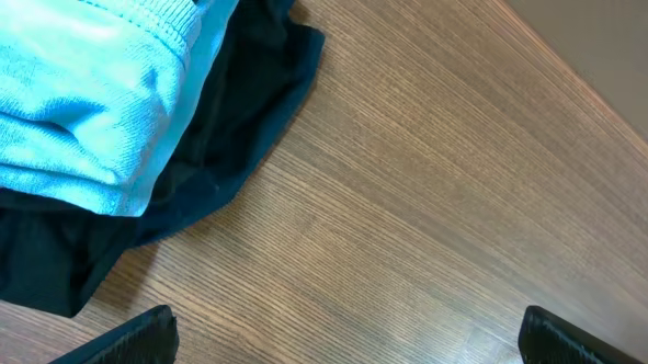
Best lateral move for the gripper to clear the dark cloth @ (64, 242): right.
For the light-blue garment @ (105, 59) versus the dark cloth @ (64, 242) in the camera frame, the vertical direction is up.
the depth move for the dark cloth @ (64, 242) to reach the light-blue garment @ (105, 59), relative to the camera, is closer
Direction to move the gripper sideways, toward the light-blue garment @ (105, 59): left.
